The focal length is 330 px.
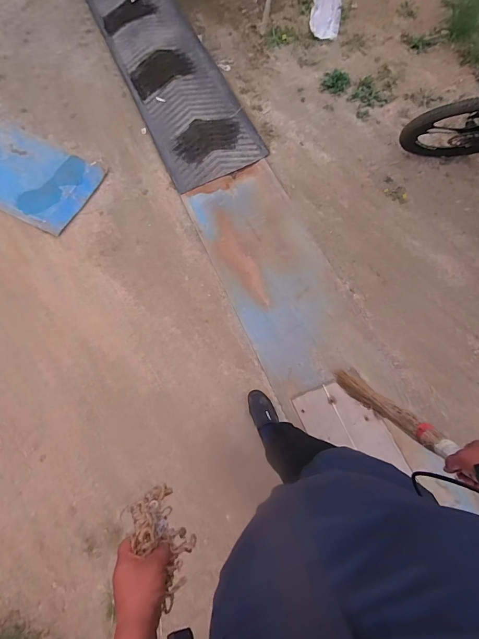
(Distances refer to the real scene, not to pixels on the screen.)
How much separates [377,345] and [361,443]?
399 mm

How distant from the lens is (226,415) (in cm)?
132.6

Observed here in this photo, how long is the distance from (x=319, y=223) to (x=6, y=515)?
179.9 centimetres

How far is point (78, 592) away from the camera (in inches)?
45.80

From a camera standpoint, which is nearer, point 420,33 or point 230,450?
point 230,450

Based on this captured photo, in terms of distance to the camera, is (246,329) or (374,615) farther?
(246,329)

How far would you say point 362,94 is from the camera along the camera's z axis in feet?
5.865

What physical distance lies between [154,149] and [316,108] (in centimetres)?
94.6

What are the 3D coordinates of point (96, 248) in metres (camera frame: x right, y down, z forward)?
(-0.705, -0.351, 1.608)

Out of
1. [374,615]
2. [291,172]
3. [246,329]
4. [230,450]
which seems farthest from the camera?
[291,172]

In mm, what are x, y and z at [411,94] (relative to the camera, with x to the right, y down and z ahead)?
(973, -1271, 1844)

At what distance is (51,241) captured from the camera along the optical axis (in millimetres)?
1618

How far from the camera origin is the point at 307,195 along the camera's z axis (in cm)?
164.6

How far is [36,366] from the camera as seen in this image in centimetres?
141.3

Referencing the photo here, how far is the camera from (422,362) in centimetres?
133.3

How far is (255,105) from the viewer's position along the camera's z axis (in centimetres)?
184.1

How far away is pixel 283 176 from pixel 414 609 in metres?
1.775

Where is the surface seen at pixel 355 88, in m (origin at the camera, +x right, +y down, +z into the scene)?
(0.644, -1.286, 1.820)

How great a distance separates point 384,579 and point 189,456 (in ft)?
3.867

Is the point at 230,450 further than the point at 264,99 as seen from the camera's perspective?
No

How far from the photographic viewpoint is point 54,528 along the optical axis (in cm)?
122.8

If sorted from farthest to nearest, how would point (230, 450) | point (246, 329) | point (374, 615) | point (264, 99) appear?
point (264, 99)
point (246, 329)
point (230, 450)
point (374, 615)

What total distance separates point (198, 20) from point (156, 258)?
164.1 cm
